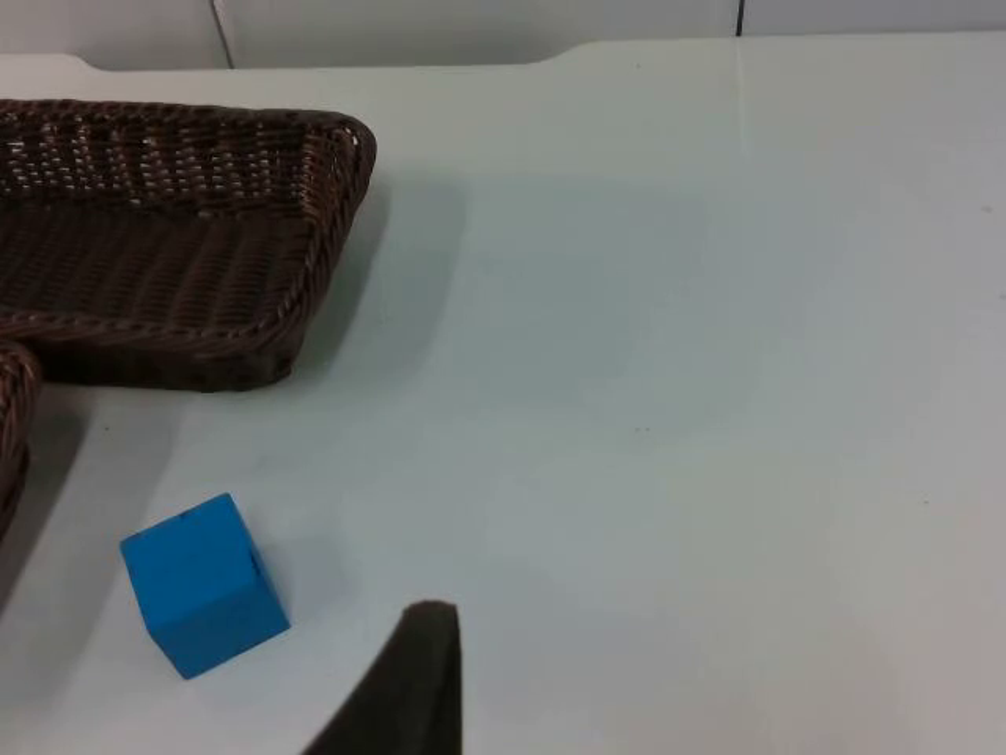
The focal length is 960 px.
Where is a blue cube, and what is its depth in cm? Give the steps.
Pixel: (208, 601)
Opposite edges: (170, 519), (232, 655)
Size in the image = sqrt((232 - 170)^2 + (655 - 519)^2) = 149 px
Real size ≈ 6.5 cm
Distance from the camera = focal length * real size / size in the image = 960 * 6.5 / 149 = 41.9 cm
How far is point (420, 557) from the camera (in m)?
0.448
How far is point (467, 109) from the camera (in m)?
0.677
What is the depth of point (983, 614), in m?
0.409
